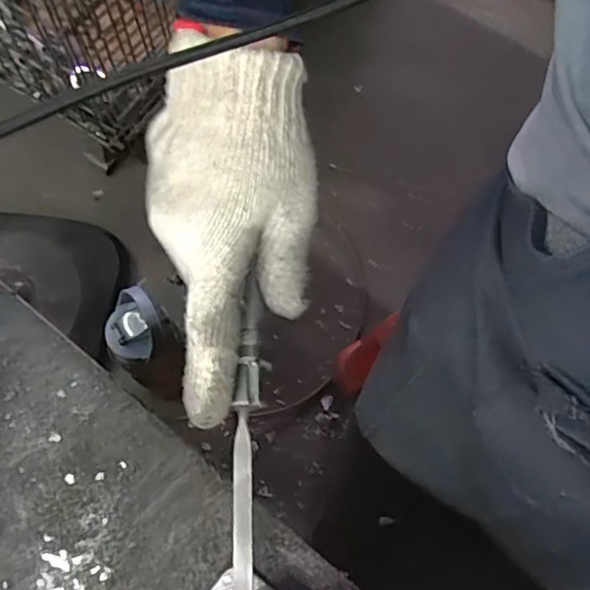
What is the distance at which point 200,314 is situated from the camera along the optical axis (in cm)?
27.5

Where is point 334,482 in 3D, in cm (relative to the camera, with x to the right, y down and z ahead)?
(7.5, 35.5, 106.8)

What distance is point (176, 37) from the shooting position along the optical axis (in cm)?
29.2

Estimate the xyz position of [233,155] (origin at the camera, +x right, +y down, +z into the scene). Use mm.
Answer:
(-29, -67, 269)

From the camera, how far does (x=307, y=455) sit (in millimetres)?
1079

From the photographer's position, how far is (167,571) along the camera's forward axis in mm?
299

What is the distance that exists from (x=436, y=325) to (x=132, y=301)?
0.549 m

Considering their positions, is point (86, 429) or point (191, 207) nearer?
point (191, 207)

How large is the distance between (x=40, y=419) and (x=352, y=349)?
73.8 cm

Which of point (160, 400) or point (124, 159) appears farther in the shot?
point (124, 159)

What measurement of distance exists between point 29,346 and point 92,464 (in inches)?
3.17

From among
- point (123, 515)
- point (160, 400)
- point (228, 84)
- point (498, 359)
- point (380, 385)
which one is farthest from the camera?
point (160, 400)

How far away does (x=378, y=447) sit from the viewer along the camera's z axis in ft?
1.557

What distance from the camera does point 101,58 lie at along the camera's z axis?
1.049 metres

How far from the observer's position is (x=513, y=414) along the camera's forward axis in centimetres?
40.0

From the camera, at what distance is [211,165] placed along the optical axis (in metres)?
0.269

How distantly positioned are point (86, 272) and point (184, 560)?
3.079 feet

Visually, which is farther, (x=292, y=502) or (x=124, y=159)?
(x=124, y=159)

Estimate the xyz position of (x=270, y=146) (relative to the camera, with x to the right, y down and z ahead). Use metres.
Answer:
(-0.012, -0.071, 0.271)

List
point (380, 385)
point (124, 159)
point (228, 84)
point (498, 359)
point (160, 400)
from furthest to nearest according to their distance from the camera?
point (124, 159) > point (160, 400) > point (380, 385) > point (498, 359) > point (228, 84)

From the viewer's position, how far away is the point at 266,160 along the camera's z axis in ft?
0.889

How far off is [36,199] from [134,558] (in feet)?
3.703

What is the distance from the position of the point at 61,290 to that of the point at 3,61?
21.24 inches
